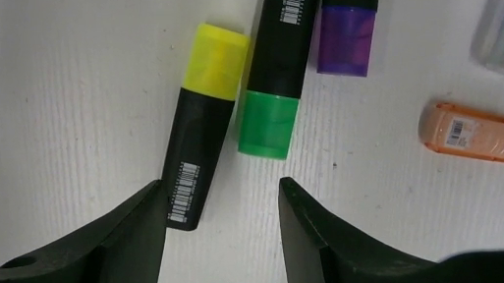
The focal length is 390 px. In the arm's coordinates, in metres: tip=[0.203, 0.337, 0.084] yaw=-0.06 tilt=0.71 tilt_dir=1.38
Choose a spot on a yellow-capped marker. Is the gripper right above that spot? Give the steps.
Yellow-capped marker: pixel (207, 95)
Spot straight below the gripper: (216, 159)
Offset right in the picture ≈ -0.004 m
Offset up in the picture ≈ 0.033 m
Picture right, in the arm's axes = (cos(yaw), sin(yaw)) = (cos(-0.06), sin(-0.06)) = (0.998, -0.060)
Picture up, in the arm's axes = (-sin(yaw), cos(yaw)) = (0.060, 0.998)
Move = offset right · picture right + offset up · picture up = -0.004 · (0.998, -0.060) + 0.033 · (0.060, 0.998) = (-0.002, 0.033) m
New position = tip + move = (0.203, 0.337) + (-0.002, 0.033) = (0.201, 0.370) m
Length of the move = √((-0.002)² + 0.033²) = 0.033 m
Lined up (within 0.02 m)? 0.033 ≥ 0.02, so no
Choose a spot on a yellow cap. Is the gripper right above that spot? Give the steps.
Yellow cap: pixel (218, 53)
Spot straight below the gripper: (216, 159)
Offset right in the picture ≈ 0.002 m
Offset up in the picture ≈ 0.052 m
Picture right, in the arm's axes = (cos(yaw), sin(yaw)) = (cos(-0.06), sin(-0.06)) = (0.998, -0.060)
Picture up, in the arm's axes = (-sin(yaw), cos(yaw)) = (0.060, 0.998)
Move = offset right · picture right + offset up · picture up = 0.002 · (0.998, -0.060) + 0.052 · (0.060, 0.998) = (0.005, 0.052) m
New position = tip + move = (0.203, 0.337) + (0.005, 0.052) = (0.208, 0.389) m
Length of the move = √(0.005² + 0.052²) = 0.052 m
Lined up (within 0.02 m)? 0.052 ≥ 0.02, so no
